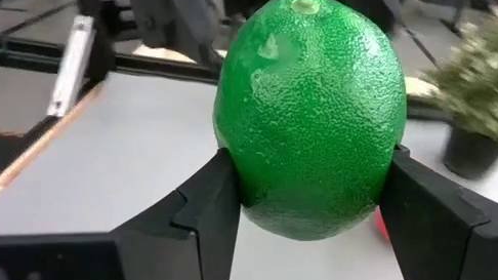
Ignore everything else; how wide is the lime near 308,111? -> Maybe 5.1cm.
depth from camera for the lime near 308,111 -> Approximately 8.2cm.
